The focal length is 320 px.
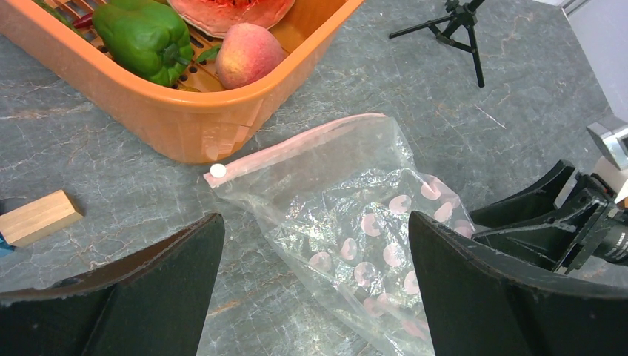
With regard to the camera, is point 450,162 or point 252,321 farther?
point 450,162

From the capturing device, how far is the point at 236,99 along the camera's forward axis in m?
0.20

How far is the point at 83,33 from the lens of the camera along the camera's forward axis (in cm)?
33.0

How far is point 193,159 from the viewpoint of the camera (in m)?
0.31

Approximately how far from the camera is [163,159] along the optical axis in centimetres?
33.7

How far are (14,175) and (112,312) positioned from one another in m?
0.32

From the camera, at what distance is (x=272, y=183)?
0.36m

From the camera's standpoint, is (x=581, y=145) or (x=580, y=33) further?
(x=580, y=33)

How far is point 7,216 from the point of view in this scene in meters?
0.26

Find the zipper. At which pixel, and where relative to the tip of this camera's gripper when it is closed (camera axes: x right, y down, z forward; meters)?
[297,145], offset (-0.023, -0.057, 0.224)

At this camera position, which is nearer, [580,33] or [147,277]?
[147,277]

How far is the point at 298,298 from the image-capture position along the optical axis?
338 millimetres

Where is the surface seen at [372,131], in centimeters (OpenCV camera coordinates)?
(7.2, -6.4, 43.1)

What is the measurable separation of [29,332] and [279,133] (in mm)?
351

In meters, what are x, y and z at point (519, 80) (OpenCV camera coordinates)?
(0.381, -0.187, 0.603)

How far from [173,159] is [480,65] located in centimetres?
49.8

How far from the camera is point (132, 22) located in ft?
0.94

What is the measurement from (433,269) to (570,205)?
0.27m
